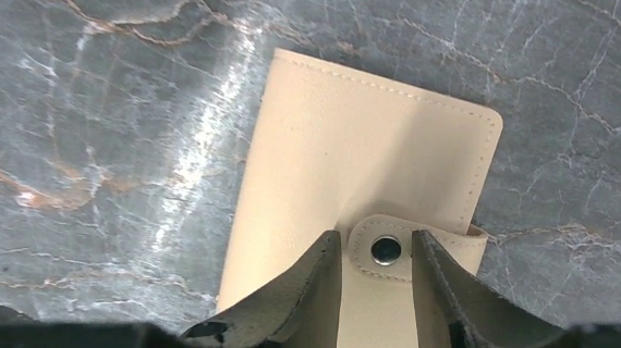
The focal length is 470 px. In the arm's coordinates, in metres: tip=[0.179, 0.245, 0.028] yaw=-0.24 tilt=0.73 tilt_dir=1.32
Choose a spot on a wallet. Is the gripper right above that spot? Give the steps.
Wallet: at (372, 149)
Where the gripper would land: (377, 231)
Gap right in the picture ≈ -0.002 m
Gap up in the picture ≈ 0.027 m
Picture right, in the arm's axes = (cos(yaw), sin(yaw)) = (cos(-0.24), sin(-0.24)) = (0.971, -0.238)
Picture up, in the arm's axes = (-sin(yaw), cos(yaw)) = (0.238, 0.971)
Move = gap right × picture right + gap up × picture up = -0.002 × (0.971, -0.238) + 0.027 × (0.238, 0.971) = (0.004, 0.027) m
Target = tip + move = (0.179, 0.245) + (0.004, 0.027) = (0.183, 0.272) m
Distance to move = √(0.004² + 0.027²) = 0.027 m
Lined up (within 0.02 m)? 0.027 ≥ 0.02, so no
